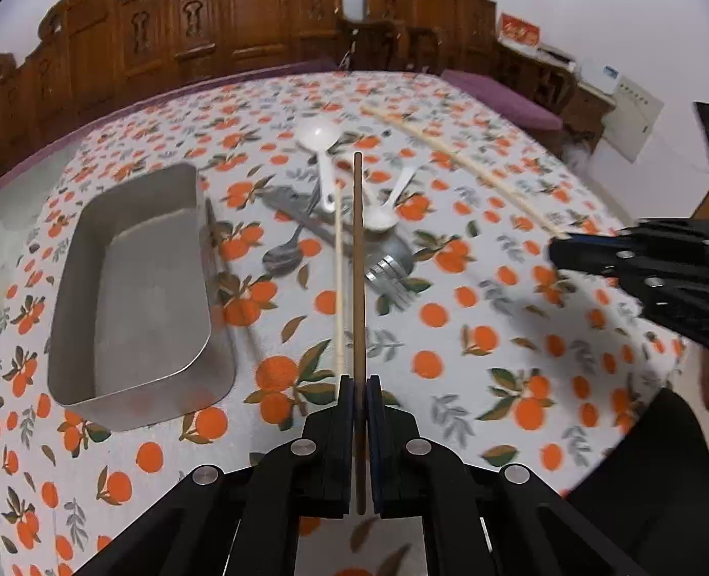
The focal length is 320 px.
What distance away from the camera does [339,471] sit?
7.0cm

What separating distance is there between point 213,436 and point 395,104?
54.7cm

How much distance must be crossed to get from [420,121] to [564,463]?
0.483 m

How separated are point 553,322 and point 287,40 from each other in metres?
1.321

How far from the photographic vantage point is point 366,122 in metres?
0.421

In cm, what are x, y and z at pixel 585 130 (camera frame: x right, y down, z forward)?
(120.2, -85.7, 117.8)

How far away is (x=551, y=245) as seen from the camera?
156 millimetres

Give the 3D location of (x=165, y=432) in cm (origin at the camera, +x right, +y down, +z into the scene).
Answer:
(-12.0, 8.9, 15.8)

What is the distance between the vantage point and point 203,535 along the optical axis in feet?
0.144

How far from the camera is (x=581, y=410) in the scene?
0.182 metres

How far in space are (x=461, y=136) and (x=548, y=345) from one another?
351 millimetres

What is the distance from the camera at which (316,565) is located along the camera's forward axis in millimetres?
121

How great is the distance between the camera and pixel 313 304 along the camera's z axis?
0.224m

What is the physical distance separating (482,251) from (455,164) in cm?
15.4

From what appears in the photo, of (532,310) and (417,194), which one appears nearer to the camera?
(532,310)

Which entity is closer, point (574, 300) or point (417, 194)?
point (574, 300)

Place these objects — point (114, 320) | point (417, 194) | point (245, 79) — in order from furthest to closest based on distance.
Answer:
point (245, 79), point (417, 194), point (114, 320)

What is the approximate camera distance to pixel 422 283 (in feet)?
0.799

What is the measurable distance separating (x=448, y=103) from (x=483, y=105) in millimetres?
103

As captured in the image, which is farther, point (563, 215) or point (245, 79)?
point (245, 79)

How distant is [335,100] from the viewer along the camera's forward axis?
0.476 metres

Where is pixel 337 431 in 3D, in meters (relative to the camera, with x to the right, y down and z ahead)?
(-0.005, 0.041, 0.085)

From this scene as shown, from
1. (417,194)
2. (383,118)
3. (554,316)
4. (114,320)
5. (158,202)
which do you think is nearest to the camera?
(114,320)
